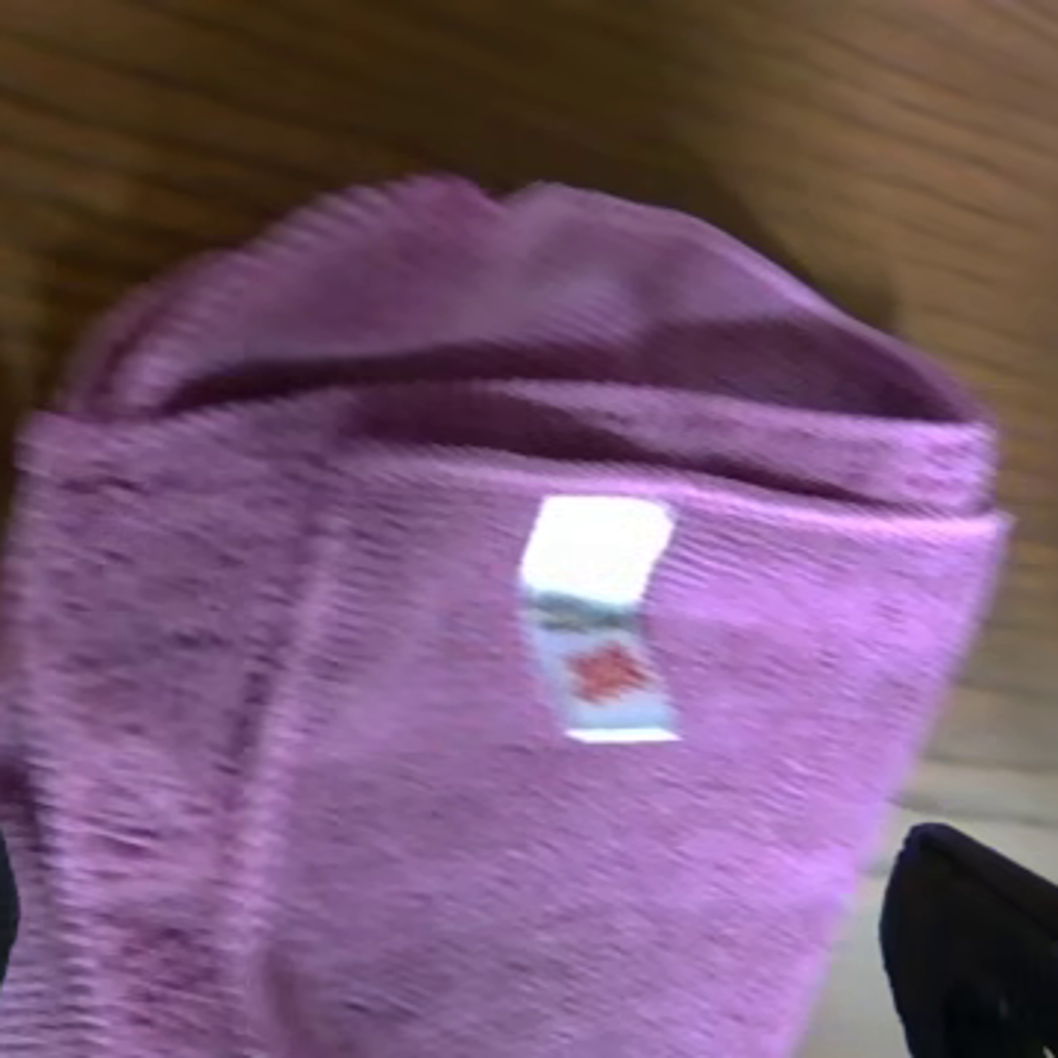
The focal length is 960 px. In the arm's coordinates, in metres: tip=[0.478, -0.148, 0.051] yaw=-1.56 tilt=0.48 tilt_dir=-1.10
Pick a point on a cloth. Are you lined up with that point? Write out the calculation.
Cloth: at (345, 868)
Spot straight below the gripper: (309, 715)
Gap right in the image ≈ 0.005 m
Gap up in the image ≈ -0.027 m
Image right, in the arm's axes = (cos(yaw), sin(yaw)) = (cos(-1.56), sin(-1.56)) = (0.011, -1.000)
Image up, in the arm's axes = (-sin(yaw), cos(yaw)) = (1.000, 0.011)
Move = gap right · image right + gap up · image up = 0.005 · (0.011, -1.000) + (-0.027) · (1.000, 0.011) = (-0.027, -0.005) m
New position = tip + move = (0.478, -0.148) + (-0.027, -0.005) = (0.451, -0.153) m
Length of the move = √((-0.027)² + (-0.005)²) = 0.027 m
Lined up (within 0.02 m)? 0.027 ≥ 0.02, so no
